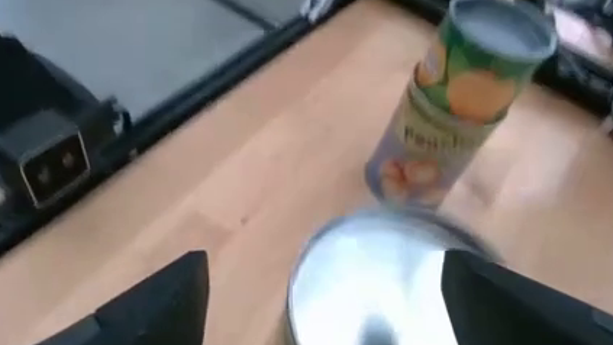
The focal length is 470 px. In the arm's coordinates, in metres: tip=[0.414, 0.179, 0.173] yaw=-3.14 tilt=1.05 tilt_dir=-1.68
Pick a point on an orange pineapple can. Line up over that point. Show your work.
Orange pineapple can: pixel (494, 41)
Where the gripper would land: (323, 292)
Error right in the picture ≈ 0.111 m
Error up in the picture ≈ 0.176 m
Picture right, in the arm's axes = (cos(yaw), sin(yaw)) = (cos(-3.14), sin(-3.14)) = (-1.000, -0.002)
Picture up, in the arm's axes = (-sin(yaw), cos(yaw)) = (0.002, -1.000)
Move = error right * picture right + error up * picture up = 0.111 * (-1.000, -0.002) + 0.176 * (0.002, -1.000) = (-0.111, -0.176) m
Target = tip + move = (0.414, 0.179) + (-0.111, -0.176) = (0.303, 0.003) m
Length of the move = sqrt((-0.111)^2 + (-0.176)^2) = 0.208 m
Lined up before the move (within 0.02 m)? 0.208 >= 0.02, so no
